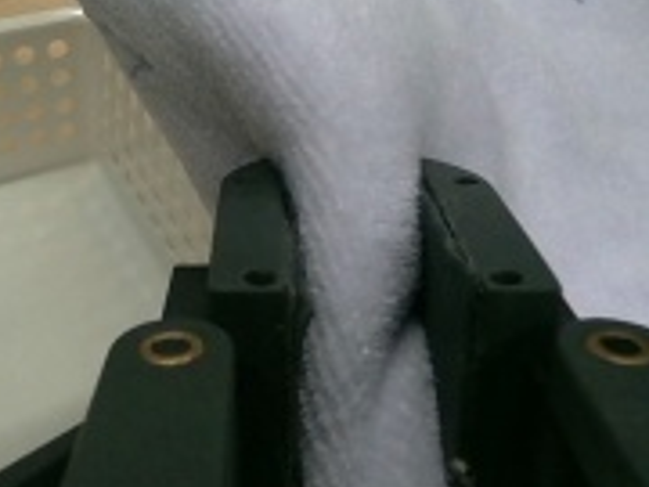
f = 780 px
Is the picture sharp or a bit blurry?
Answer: A bit blurry
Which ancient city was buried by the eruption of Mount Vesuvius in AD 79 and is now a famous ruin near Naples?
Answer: Pompeii
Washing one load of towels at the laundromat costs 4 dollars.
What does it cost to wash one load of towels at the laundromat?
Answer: 4 dollars
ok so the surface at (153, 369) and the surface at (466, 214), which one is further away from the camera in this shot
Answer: the surface at (466, 214)
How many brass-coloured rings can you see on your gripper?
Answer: Two
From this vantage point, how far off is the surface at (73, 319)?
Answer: ~32.1 cm
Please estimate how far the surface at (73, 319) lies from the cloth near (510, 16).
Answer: ~22.9 cm
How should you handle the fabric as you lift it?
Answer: Keep a firm grip on the bunched fold and lift slowly so it doesn't slip or snag on the basket.
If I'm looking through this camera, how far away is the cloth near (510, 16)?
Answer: ~15.8 cm
